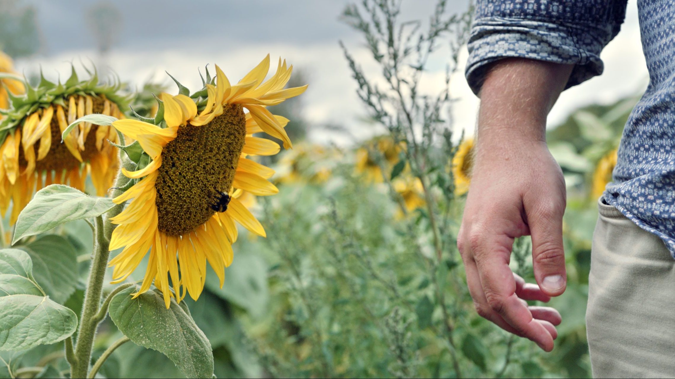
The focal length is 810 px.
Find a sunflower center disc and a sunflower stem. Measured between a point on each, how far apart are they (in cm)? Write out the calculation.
Sunflower center disc: pixel (198, 171), depth ≈ 65.2 cm
Sunflower stem: pixel (91, 302), depth ≈ 67.5 cm
Gap across the image ≈ 14.4 cm
Depth gap = 67.5 - 65.2 = 2.3 cm
Distance = √(gap across the image² + depth gap²) = √(14.4² + 2.3²) = 14.6 cm
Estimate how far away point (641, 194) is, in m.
0.68
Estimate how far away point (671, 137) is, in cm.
66.1
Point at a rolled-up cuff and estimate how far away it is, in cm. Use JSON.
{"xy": [536, 46], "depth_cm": 76.0}
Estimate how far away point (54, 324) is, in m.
0.61
